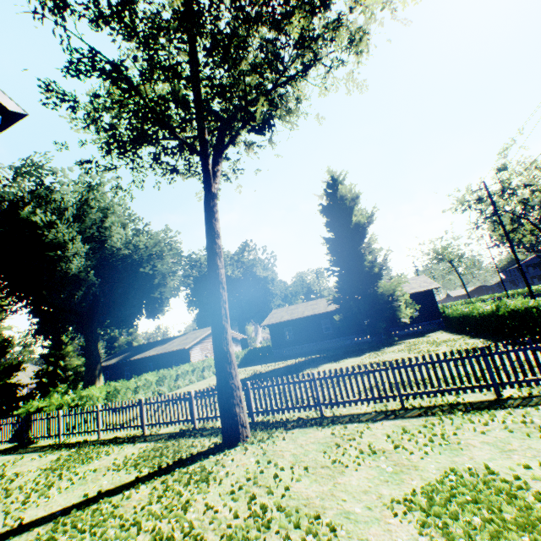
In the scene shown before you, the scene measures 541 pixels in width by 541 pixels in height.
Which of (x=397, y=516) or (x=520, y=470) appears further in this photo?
(x=520, y=470)

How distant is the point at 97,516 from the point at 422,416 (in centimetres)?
779

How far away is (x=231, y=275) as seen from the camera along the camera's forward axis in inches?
1869

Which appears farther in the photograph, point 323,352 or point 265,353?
point 265,353

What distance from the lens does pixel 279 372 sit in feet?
70.9

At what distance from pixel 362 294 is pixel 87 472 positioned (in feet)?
86.7

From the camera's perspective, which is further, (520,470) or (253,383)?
(253,383)

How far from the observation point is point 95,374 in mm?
31719

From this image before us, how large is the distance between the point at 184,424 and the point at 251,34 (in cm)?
1748

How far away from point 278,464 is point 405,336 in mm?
27923

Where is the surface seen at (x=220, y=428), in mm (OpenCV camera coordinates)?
(-1813, 5713, 9750)

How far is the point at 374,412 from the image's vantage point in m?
8.26

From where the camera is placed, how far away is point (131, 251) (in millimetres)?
28406

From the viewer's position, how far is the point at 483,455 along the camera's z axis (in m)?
4.93

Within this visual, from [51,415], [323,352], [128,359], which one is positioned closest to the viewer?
[51,415]

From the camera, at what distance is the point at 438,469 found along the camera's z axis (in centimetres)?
478

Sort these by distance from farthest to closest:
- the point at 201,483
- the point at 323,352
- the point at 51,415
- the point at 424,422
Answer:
the point at 323,352, the point at 51,415, the point at 424,422, the point at 201,483

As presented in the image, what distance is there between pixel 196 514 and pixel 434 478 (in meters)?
4.20

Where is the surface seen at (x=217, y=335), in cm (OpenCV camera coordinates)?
(-169, 206, 863)

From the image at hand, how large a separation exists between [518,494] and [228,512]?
14.7 ft

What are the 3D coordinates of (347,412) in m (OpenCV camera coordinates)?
(2.51, 4.60, 8.79)

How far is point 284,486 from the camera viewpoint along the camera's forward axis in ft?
16.7

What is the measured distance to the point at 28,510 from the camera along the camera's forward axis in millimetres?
6410
